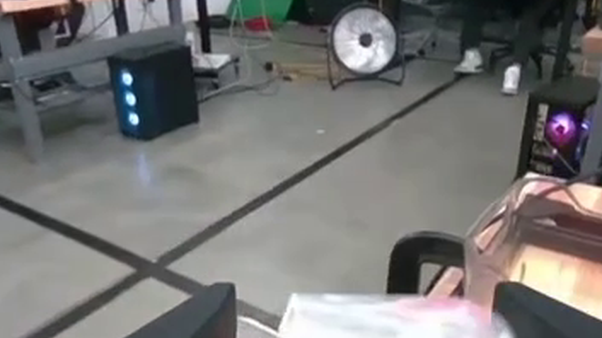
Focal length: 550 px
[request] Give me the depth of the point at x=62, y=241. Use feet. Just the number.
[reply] 7.4
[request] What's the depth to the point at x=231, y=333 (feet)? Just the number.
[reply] 0.3
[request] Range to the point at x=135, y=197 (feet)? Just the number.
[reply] 8.7
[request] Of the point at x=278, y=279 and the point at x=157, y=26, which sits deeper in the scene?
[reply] point at x=157, y=26
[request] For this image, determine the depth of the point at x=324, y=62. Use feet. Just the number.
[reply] 15.2
